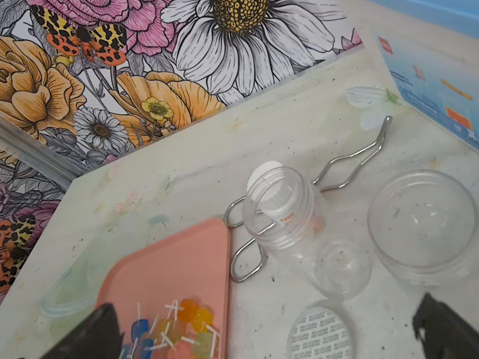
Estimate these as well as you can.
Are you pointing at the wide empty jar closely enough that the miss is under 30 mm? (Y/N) N
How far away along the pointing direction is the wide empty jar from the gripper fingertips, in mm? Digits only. 57
